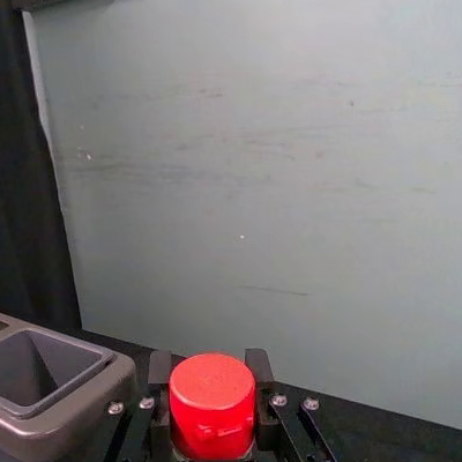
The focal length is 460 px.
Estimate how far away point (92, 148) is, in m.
0.888
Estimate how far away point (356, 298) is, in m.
0.681
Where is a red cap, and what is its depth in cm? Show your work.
Pixel: (213, 386)
Opposite edges: (170, 406), (253, 406)
Size in the image = 253 − 170 = 83 px
True size ≈ 2.4 cm
Distance from the camera = focal length × true size / size in the image = 460 × 2.4 / 83 = 13.3 cm
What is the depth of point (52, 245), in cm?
93.8
